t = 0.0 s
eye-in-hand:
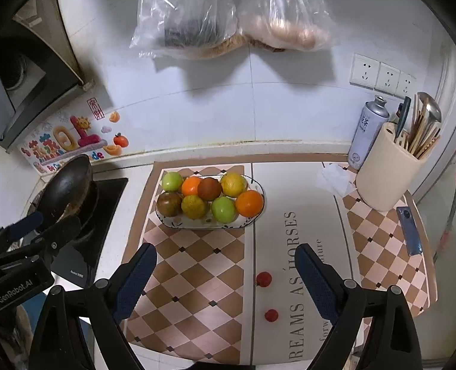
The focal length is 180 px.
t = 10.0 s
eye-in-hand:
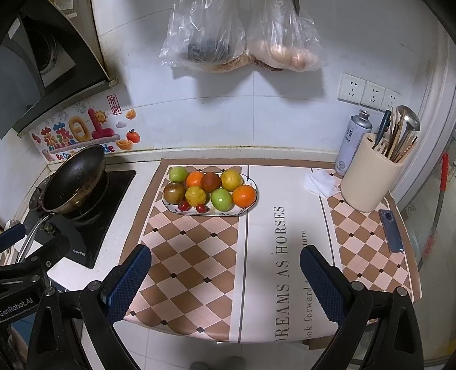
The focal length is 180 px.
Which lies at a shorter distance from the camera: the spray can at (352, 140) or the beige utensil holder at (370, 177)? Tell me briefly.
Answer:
The beige utensil holder is closer to the camera.
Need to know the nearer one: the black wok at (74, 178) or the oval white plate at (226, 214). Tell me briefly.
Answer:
The oval white plate.
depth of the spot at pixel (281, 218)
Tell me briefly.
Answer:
Somewhere near 47.3 centimetres.
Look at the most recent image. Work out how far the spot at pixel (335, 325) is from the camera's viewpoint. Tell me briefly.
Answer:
The depth is 26.3 centimetres.
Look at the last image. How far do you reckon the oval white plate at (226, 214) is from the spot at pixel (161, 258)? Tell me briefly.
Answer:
Best guess: 20.2 centimetres.
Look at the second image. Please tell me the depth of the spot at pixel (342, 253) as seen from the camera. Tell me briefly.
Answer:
38.2 centimetres, roughly.
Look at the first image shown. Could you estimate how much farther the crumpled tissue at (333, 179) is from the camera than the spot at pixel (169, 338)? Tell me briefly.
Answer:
It's 18.9 centimetres farther away.
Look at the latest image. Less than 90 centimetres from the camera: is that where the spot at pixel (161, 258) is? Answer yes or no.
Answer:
Yes.
